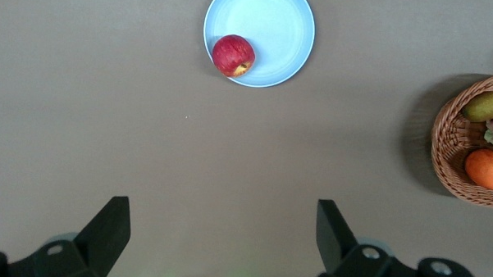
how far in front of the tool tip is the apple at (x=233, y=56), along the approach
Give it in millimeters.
382 mm
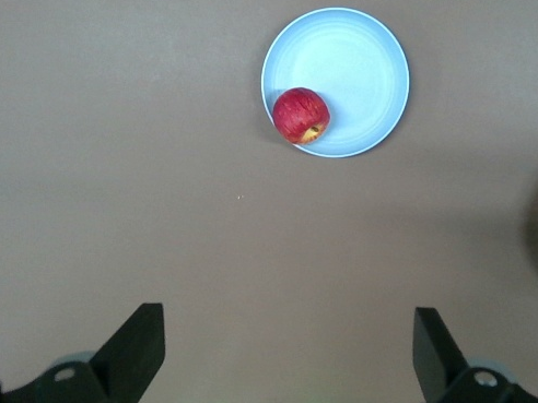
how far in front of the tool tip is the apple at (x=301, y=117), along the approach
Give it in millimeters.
382 mm
